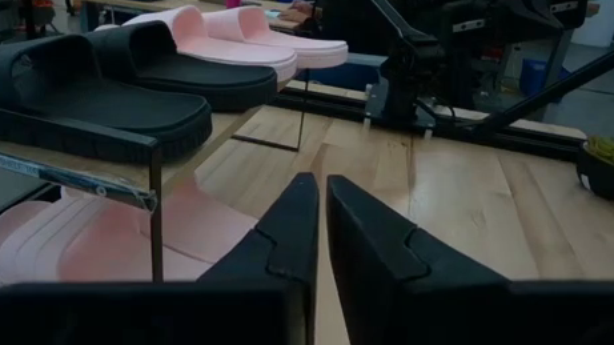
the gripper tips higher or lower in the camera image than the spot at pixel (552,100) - Lower.
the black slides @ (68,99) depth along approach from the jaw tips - 20 cm.
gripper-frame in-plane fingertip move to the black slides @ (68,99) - Left 16 cm; down 3 cm.
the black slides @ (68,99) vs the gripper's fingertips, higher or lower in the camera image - Higher.
